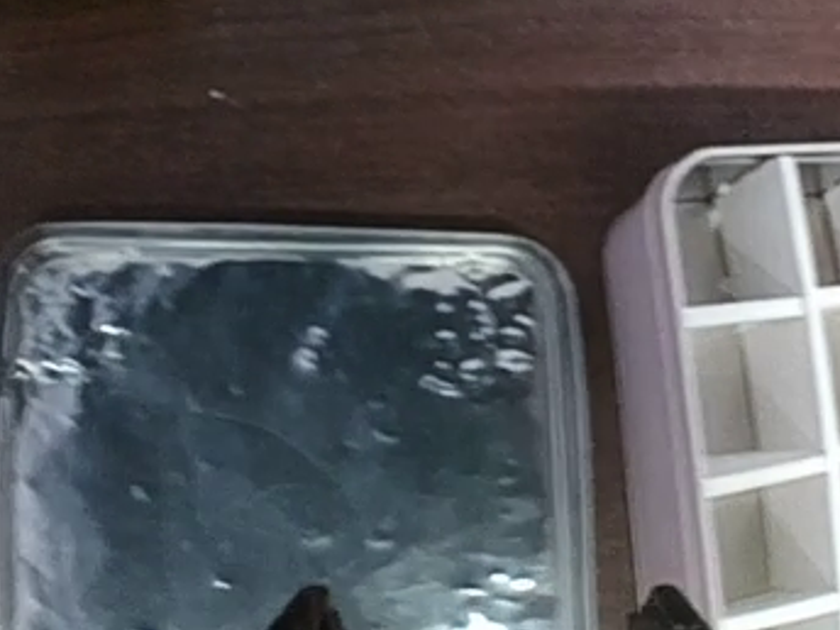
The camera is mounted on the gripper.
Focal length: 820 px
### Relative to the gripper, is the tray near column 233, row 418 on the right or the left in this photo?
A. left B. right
A. left

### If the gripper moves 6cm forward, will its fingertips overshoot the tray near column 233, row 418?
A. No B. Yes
A. No

